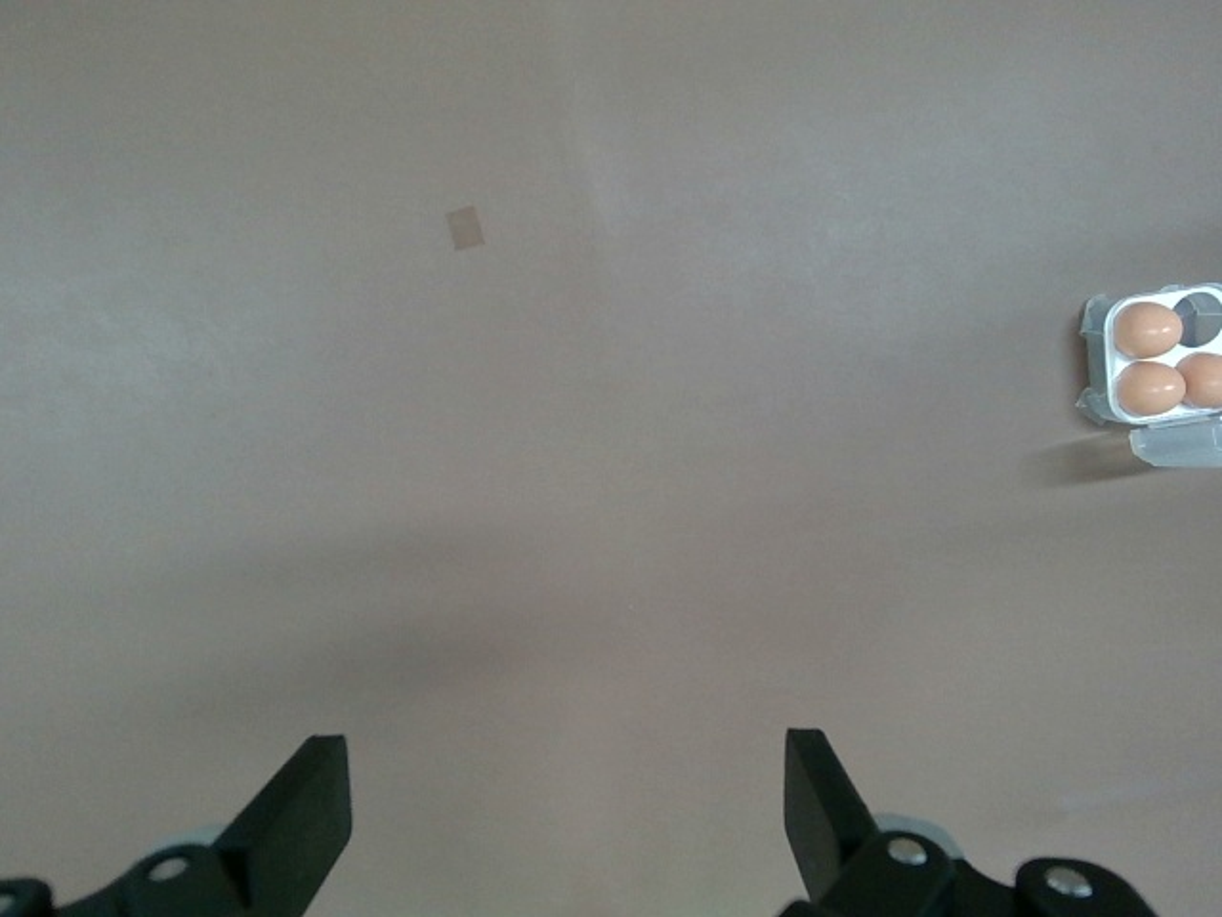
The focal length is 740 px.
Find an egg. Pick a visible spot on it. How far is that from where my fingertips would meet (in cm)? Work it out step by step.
Where the fingertips would meet: pixel (570, 746), depth ~ 16.4 cm
Egg: pixel (1148, 329), depth ~ 54.7 cm
Ahead = object depth - fingertip depth = 54.7 - 16.4 = 38.3 cm
Right of the fingertips ~ 40.7 cm
Down from the fingertips ~ -16.5 cm
Straight-line distance = sqrt(ahead**2 + right**2 + down**2) = sqrt(38.3**2 + 40.7**2 + (-16.5)**2) = 58.3 cm
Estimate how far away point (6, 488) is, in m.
0.59
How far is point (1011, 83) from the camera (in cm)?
56.0
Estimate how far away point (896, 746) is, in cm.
63.5
